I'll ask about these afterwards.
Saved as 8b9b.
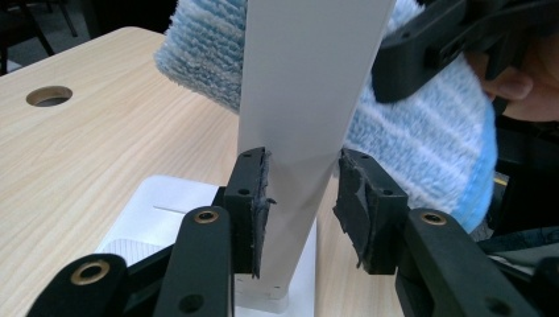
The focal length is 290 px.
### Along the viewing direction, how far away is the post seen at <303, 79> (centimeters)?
8.6

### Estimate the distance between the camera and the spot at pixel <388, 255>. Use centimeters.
7.7

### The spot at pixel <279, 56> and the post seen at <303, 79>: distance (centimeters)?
1.0

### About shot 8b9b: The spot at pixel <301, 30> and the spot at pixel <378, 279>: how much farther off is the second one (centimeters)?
17.2

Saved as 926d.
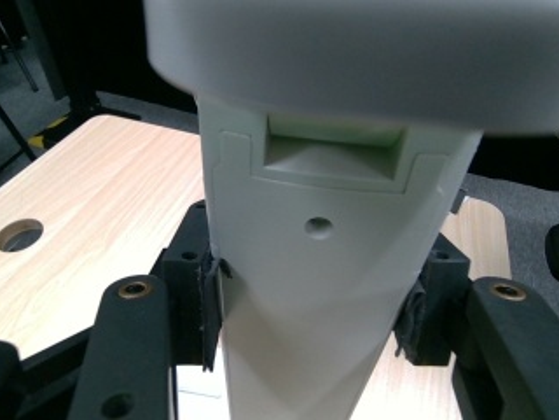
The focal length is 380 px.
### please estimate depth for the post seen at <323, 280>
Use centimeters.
7.8

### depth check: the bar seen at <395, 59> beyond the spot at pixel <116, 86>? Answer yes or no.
No.

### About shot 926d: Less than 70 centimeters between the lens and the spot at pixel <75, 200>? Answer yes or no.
Yes.

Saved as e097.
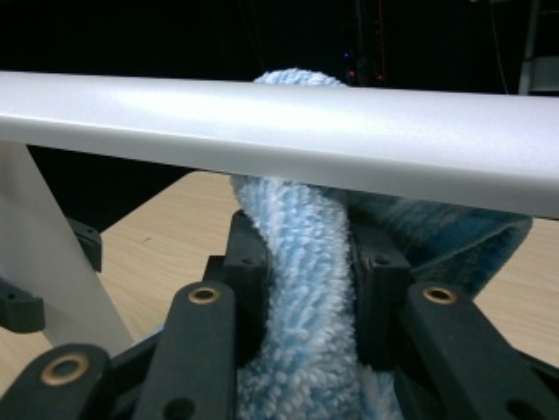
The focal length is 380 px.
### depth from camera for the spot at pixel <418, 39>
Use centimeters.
185.4

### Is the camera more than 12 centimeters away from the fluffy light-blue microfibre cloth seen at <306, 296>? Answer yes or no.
No.

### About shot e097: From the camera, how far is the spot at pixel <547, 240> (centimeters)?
43.9

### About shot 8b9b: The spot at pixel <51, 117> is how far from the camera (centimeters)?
33.9

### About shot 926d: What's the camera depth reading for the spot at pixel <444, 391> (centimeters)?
31.5

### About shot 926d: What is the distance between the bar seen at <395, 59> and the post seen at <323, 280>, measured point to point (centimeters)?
4.8

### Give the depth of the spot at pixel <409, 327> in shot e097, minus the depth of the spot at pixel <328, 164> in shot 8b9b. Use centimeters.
-3.8

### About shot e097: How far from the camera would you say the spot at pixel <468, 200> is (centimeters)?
7.2

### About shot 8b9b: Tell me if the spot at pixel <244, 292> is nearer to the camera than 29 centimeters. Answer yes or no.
Yes.

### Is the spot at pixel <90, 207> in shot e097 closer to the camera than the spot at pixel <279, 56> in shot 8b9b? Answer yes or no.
No.

